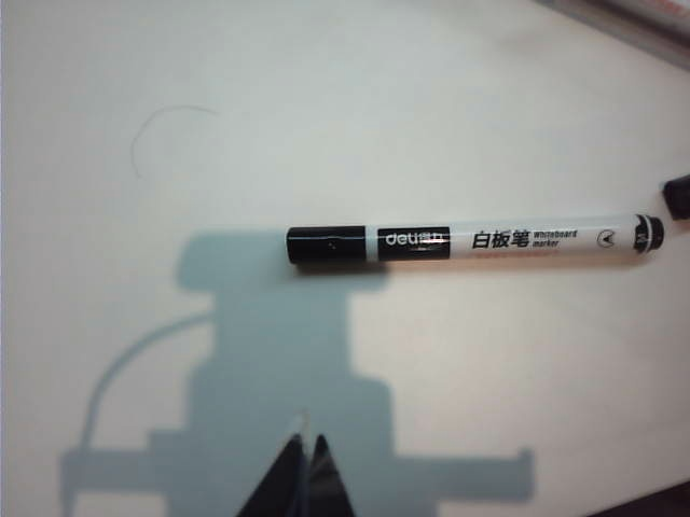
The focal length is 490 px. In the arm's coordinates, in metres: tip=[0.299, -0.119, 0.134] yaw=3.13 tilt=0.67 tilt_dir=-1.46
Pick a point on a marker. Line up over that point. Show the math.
Marker: pixel (629, 234)
Spot straight below the gripper: (353, 395)
Offset right in the image: about 0.103 m
Offset up in the image: about 0.064 m
Image right, in the arm's axes = (cos(yaw), sin(yaw)) = (cos(3.13), sin(3.13)) = (-1.000, 0.012)
Image up, in the arm's axes = (-sin(yaw), cos(yaw)) = (-0.012, -1.000)
Move = offset right * image right + offset up * image up = 0.103 * (-1.000, 0.012) + 0.064 * (-0.012, -1.000) = (-0.104, -0.063) m
New position = tip + move = (0.299, -0.119) + (-0.104, -0.063) = (0.195, -0.182) m
Length of the move = sqrt((-0.104)^2 + (-0.063)^2) = 0.122 m
Already lined up (within 0.02 m)? 0.122 >= 0.02, so no
